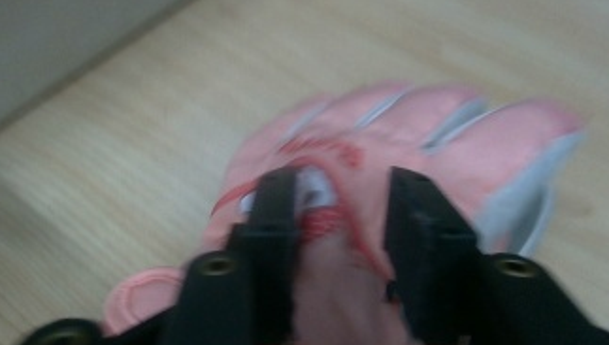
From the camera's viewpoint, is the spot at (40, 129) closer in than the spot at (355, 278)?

No.

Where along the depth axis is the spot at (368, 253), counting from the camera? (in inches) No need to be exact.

5 inches.

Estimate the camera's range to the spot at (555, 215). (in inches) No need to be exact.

8 inches.

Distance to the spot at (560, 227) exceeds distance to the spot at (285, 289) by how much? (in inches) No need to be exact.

5 inches.

